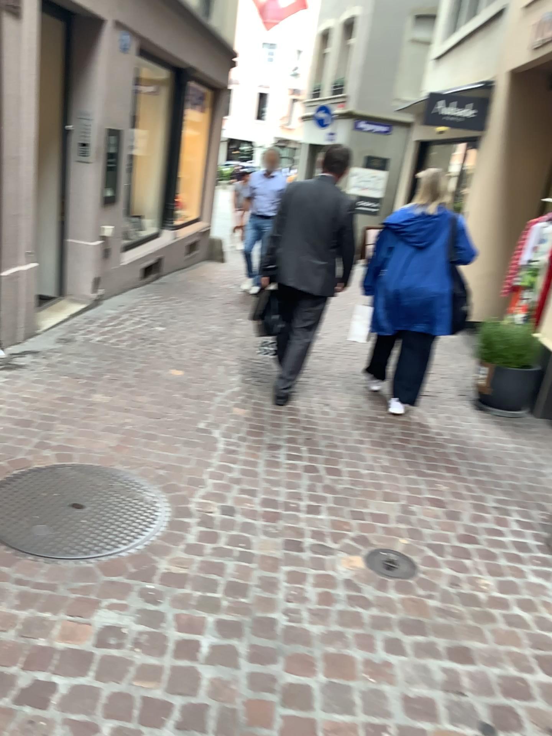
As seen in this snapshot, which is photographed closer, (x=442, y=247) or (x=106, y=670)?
(x=106, y=670)

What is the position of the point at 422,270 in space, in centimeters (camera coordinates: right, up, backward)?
(94, 57, -385)

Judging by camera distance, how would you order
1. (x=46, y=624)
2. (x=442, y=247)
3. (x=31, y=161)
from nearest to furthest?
(x=46, y=624) → (x=442, y=247) → (x=31, y=161)

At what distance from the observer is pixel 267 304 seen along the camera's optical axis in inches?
156

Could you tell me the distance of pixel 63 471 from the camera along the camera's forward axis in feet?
8.81

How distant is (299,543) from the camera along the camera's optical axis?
8.02 ft

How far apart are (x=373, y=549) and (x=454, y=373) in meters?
2.67

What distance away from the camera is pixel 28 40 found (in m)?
3.68

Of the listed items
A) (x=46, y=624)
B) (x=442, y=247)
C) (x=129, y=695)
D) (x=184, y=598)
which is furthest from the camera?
(x=442, y=247)

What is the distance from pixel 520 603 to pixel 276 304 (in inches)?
90.8

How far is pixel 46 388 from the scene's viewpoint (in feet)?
11.7

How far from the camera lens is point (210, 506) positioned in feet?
8.63

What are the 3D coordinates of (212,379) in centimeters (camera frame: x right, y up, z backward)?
(-44, -14, -429)

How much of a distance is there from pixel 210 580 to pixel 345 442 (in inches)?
62.2

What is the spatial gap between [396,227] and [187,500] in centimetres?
225

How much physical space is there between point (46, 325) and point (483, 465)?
3467 millimetres

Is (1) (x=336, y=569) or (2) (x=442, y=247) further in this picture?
(2) (x=442, y=247)

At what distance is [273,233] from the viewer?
3.92 meters

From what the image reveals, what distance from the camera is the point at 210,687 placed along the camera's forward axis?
65.8 inches

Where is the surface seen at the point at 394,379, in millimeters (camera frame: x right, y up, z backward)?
(820, -135, -4199)

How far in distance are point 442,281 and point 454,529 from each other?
1703 mm

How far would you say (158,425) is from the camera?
336 centimetres

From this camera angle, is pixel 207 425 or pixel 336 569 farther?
pixel 207 425
